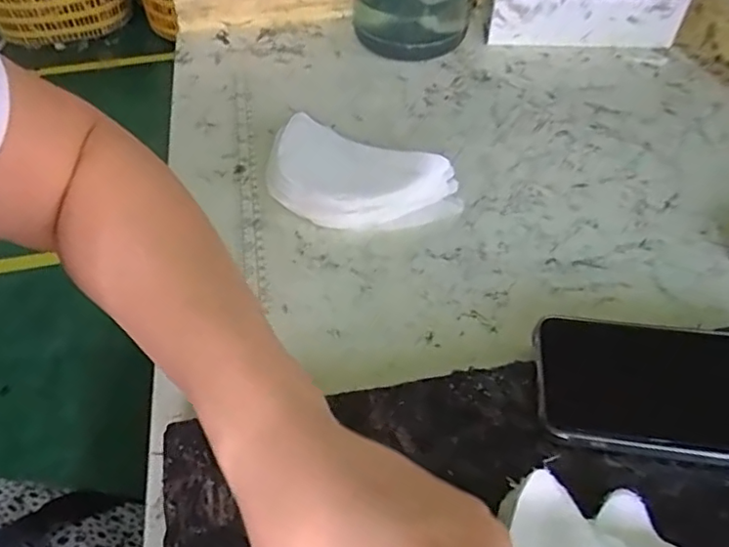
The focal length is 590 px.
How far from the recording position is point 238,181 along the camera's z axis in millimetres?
480

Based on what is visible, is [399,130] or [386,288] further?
[399,130]

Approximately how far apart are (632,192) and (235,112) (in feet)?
1.13

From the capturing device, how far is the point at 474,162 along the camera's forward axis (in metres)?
0.50

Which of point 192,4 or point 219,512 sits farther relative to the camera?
point 192,4

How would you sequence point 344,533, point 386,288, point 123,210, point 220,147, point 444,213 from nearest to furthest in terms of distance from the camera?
point 344,533, point 123,210, point 386,288, point 444,213, point 220,147

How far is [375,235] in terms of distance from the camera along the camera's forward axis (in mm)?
433

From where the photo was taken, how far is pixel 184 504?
27.8 cm

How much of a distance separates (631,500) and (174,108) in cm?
48.9

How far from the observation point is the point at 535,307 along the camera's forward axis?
0.39 meters

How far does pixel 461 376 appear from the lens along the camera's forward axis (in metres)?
0.33

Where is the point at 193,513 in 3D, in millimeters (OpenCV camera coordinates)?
(-81, 114, 275)

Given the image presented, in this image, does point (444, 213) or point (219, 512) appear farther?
point (444, 213)

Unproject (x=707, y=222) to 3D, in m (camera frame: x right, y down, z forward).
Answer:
(0.248, -0.037, 0.445)

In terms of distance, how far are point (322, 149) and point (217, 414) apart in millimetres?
299

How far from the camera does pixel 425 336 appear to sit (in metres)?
0.37

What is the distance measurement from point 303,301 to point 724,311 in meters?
0.27

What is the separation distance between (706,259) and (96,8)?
2315mm

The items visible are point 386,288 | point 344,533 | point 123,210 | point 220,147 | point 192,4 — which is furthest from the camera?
point 192,4

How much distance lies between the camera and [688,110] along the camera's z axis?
0.54 metres

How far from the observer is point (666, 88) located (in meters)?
0.56

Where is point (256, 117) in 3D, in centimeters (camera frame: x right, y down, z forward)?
(-10.0, -14.4, 54.2)

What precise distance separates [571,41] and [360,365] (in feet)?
1.49
